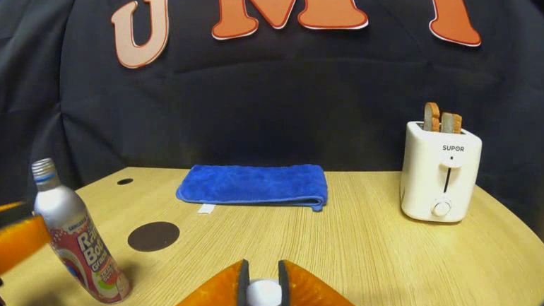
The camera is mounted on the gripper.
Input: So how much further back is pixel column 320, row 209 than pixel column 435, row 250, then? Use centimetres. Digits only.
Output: 16.5
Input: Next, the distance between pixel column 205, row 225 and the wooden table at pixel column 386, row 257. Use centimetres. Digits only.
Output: 29.3
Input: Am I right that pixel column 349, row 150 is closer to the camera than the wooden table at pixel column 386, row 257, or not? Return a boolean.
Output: False
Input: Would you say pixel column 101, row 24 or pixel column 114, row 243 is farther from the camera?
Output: pixel column 101, row 24
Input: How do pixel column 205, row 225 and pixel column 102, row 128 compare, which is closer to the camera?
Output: pixel column 205, row 225
